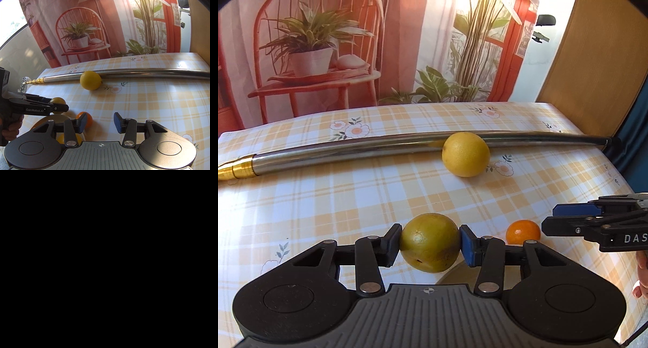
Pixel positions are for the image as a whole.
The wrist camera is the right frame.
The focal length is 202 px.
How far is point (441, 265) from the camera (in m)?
0.126
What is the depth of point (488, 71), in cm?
60.1
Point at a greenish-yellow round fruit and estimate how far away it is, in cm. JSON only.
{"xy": [430, 242], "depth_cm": 12.2}
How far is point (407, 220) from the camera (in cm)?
20.6
